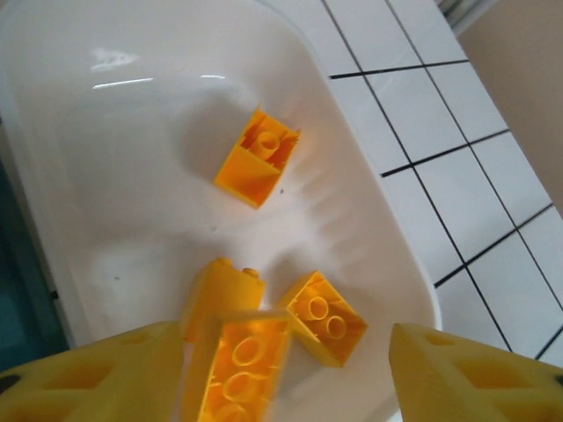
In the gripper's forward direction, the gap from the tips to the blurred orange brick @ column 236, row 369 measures 3 centimeters.
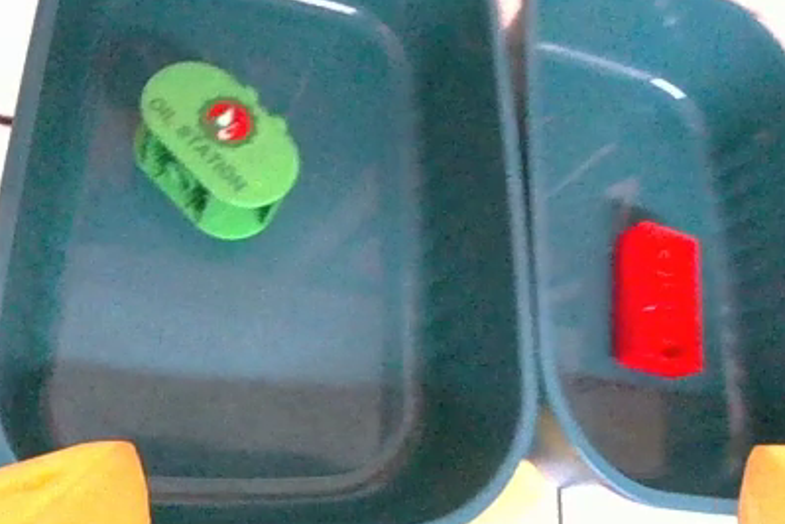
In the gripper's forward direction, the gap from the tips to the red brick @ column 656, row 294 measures 23 centimeters.
